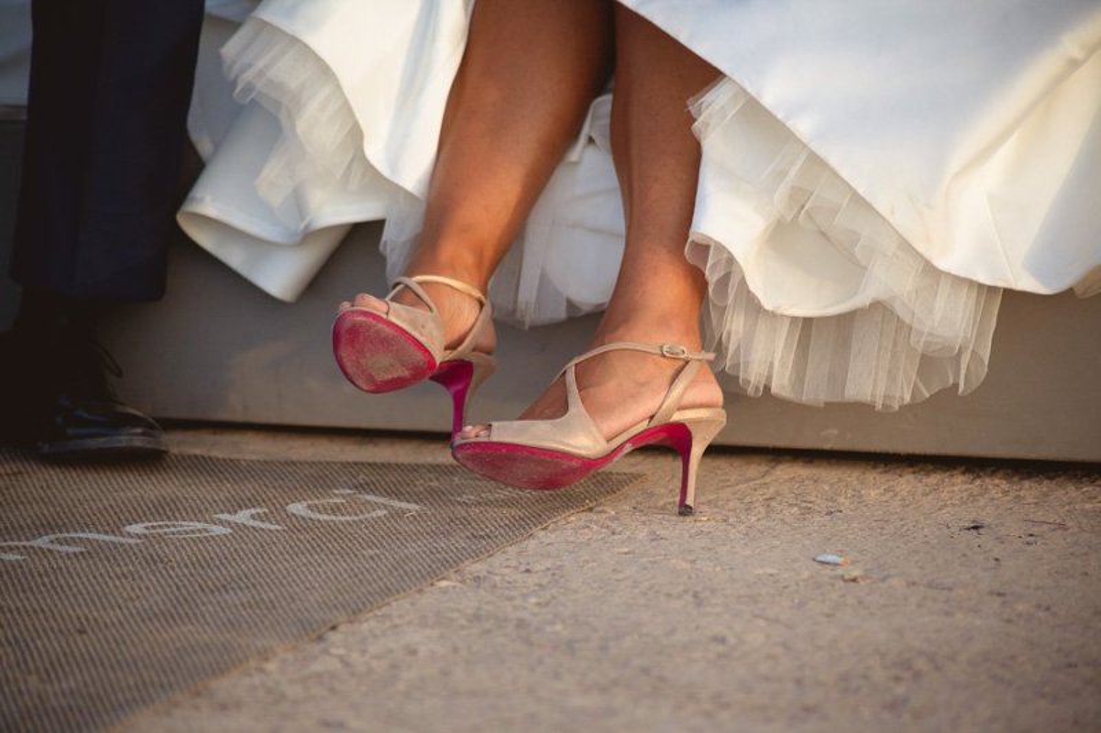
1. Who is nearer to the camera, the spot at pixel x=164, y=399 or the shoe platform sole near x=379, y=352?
The shoe platform sole near x=379, y=352
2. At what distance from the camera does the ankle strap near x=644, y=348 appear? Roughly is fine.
144 cm
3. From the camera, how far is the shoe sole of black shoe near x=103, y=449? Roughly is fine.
160 cm
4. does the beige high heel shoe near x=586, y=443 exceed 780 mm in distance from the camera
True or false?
True
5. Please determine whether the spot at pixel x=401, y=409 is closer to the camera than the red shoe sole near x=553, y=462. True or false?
False
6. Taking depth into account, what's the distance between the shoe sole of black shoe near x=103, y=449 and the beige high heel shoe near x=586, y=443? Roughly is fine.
48 cm
